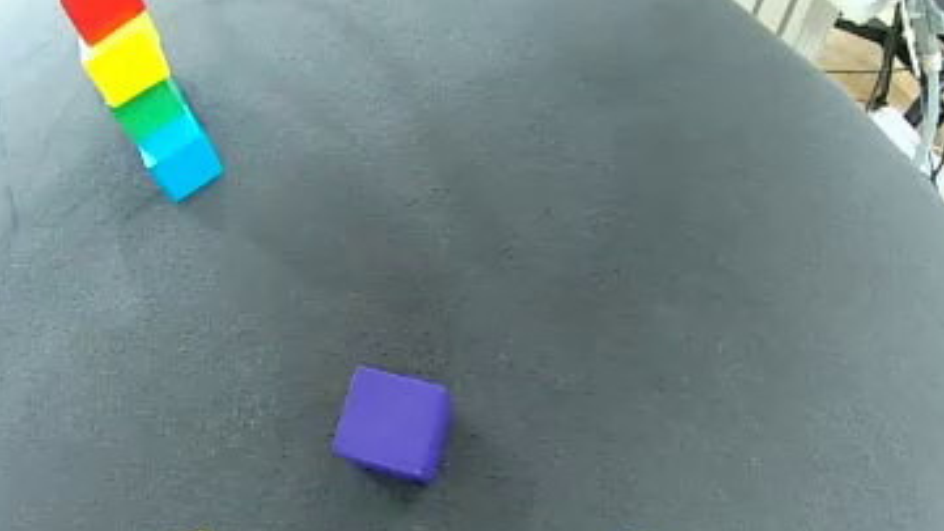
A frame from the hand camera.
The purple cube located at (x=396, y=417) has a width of 33mm.
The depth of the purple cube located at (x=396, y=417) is 174mm.
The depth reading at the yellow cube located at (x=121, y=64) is 185mm.
